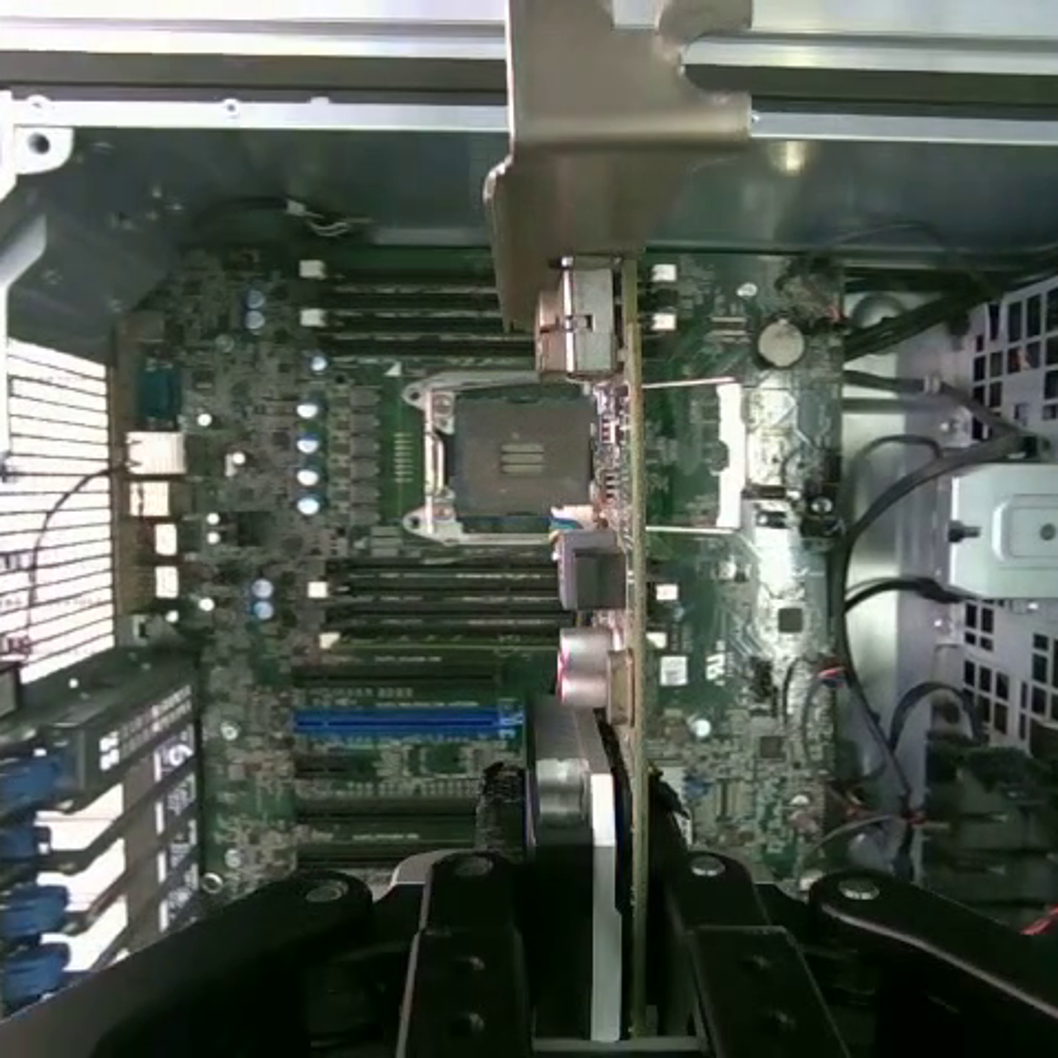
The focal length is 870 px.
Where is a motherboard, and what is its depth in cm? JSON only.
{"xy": [386, 468], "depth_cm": 37.9}
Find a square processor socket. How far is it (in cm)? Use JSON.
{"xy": [523, 452], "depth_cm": 37.9}
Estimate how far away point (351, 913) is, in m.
0.10
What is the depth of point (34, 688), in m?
0.28
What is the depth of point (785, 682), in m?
0.39
